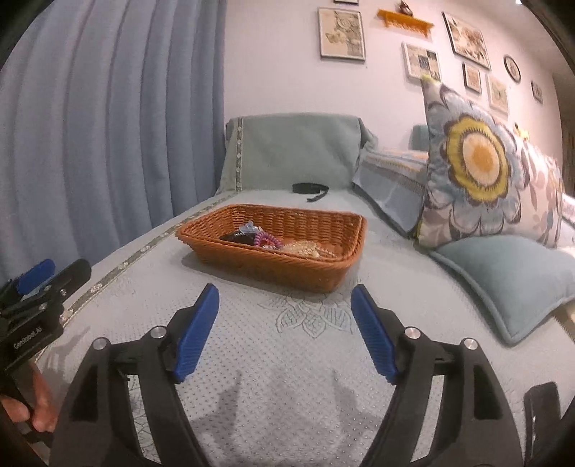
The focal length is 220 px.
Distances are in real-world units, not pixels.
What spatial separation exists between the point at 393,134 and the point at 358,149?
0.348 metres

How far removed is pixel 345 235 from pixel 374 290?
130 mm

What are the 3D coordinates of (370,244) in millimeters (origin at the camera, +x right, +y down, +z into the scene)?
(173, 23, 437)

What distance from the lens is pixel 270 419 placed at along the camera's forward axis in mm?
125

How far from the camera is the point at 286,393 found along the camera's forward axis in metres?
0.148

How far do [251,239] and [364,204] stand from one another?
0.618m

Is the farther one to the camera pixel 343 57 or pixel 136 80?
pixel 343 57

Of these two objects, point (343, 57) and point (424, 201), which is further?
point (343, 57)

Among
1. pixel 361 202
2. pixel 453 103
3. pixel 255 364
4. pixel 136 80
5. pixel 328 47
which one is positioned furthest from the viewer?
pixel 328 47

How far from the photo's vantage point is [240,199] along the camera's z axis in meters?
0.926

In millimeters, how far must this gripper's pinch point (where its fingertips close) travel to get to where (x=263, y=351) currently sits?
104

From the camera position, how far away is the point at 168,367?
54 millimetres

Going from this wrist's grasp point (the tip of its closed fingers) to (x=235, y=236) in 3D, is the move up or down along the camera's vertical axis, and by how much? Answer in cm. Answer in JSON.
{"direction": "up", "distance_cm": 3.2}

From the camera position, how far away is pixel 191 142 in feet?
2.867

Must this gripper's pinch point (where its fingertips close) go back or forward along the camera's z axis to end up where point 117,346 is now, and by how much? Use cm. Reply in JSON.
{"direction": "back", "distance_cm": 7.2}

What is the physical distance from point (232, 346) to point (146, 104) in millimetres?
857

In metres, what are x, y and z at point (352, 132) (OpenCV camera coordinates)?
(0.366, -0.572, 1.120)

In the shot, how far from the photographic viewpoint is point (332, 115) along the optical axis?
1112mm

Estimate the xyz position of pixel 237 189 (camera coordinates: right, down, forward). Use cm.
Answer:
(-27.3, -24.6, 119.1)

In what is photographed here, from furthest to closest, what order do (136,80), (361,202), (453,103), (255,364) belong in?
(361,202) → (136,80) → (453,103) → (255,364)

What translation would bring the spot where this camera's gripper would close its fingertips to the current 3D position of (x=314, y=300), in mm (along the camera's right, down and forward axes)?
(33, 48, 141)

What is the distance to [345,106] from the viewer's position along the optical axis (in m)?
1.190

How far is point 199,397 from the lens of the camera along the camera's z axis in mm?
139

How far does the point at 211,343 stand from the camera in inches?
7.87

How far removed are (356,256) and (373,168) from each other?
2.539 ft

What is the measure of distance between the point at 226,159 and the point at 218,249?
1033 mm

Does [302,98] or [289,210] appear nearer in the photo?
[289,210]
